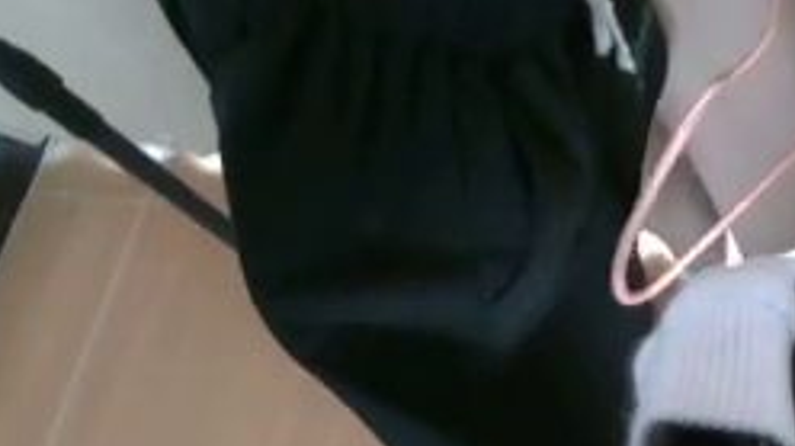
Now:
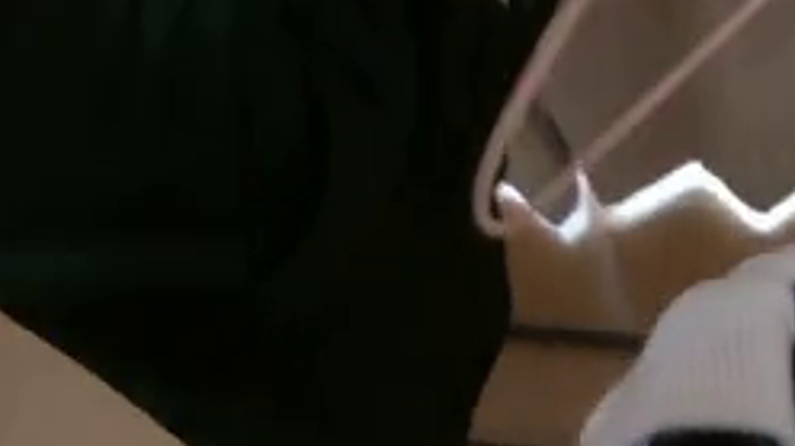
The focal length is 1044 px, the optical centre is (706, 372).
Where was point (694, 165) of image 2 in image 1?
out of view
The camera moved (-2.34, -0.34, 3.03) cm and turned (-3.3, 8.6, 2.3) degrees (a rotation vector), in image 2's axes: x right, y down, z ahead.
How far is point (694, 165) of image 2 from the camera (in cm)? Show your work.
Match in image 1: out of view, so can't triangulate
Estimated depth ≈ 125.7 cm
